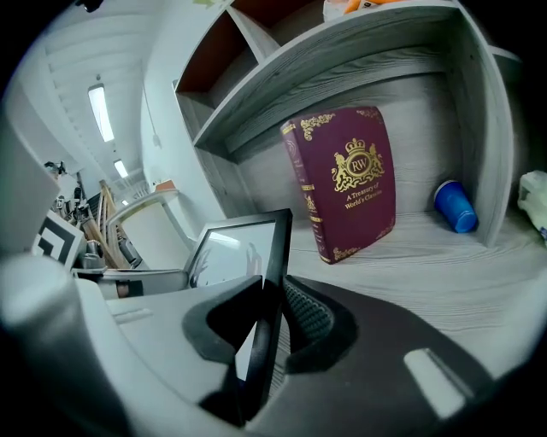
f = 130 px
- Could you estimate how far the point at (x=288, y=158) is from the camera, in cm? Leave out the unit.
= 33.1
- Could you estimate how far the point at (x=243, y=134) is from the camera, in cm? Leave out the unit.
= 35.1
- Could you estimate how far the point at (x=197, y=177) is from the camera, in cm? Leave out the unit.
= 69.2
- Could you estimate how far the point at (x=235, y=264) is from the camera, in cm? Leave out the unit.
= 13.4
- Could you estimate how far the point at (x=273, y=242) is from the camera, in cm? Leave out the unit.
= 12.9
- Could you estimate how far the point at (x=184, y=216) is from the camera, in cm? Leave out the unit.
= 130.8
